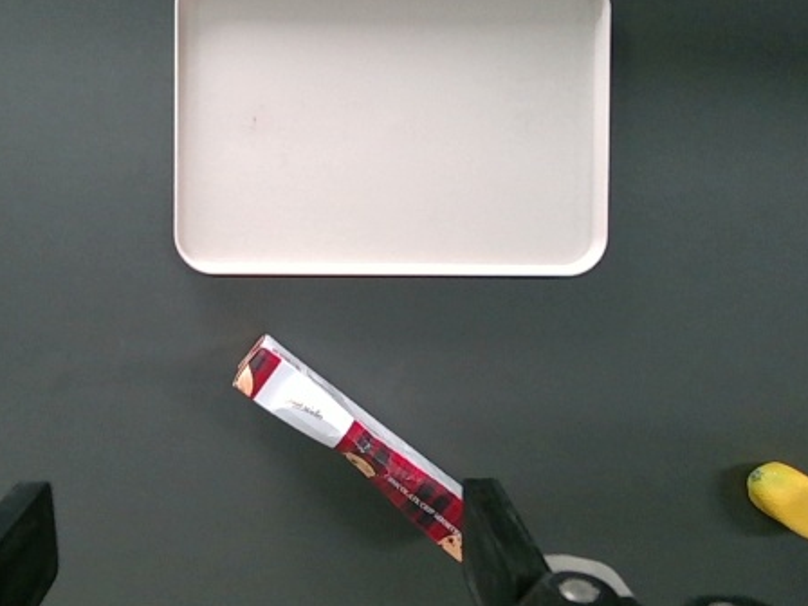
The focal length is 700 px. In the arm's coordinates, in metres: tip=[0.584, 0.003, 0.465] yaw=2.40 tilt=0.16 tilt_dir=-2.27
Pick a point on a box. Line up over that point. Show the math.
Box: pixel (352, 442)
Going straight down, the gripper lands at: (292, 312)
Offset right in the picture ≈ 0.048 m
Offset up in the picture ≈ -0.095 m
Picture right, in the arm's axes = (cos(yaw), sin(yaw)) = (cos(2.40), sin(2.40)) = (-0.737, 0.675)
Picture up, in the arm's axes = (-sin(yaw), cos(yaw)) = (-0.675, -0.737)
Move = offset right * picture right + offset up * picture up = 0.048 * (-0.737, 0.675) + (-0.095) * (-0.675, -0.737) = (0.029, 0.102) m
Goal = tip + move = (0.584, 0.003) + (0.029, 0.102) = (0.613, 0.105) m
Length of the move = sqrt(0.029^2 + 0.102^2) = 0.106 m
Lined up to begin with (within 0.02 m)? 0.106 >= 0.02, so no
